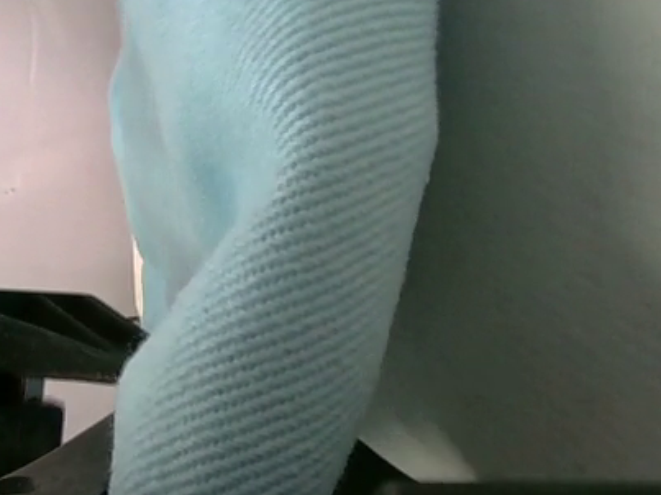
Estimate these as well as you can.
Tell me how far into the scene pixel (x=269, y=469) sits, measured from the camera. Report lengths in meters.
approx. 0.063 meters
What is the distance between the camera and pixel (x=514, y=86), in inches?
approx. 4.7 inches
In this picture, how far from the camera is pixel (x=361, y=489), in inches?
approx. 2.9 inches
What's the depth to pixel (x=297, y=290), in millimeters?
approx. 68 millimeters
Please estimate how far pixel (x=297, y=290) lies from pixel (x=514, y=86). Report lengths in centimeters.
approx. 7.0 centimeters
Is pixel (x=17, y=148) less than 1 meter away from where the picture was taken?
yes
